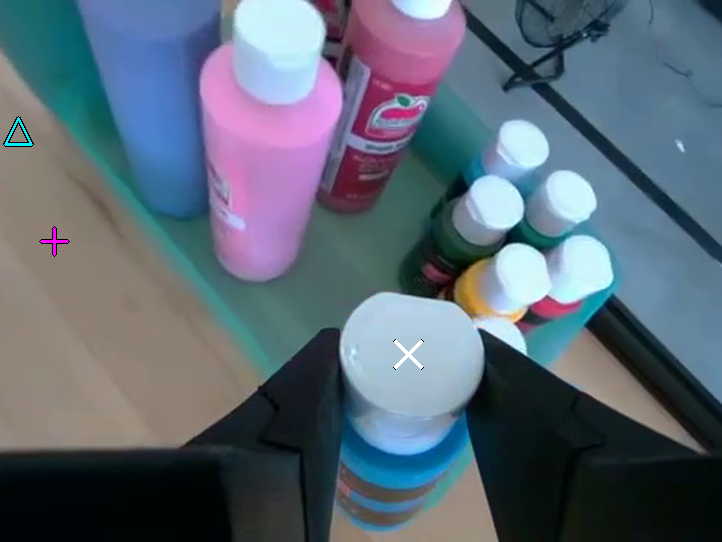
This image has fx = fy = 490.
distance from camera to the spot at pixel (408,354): 0.091 m.
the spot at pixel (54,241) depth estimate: 0.266 m.
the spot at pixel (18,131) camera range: 0.284 m.
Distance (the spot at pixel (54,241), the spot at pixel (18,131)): 0.075 m.
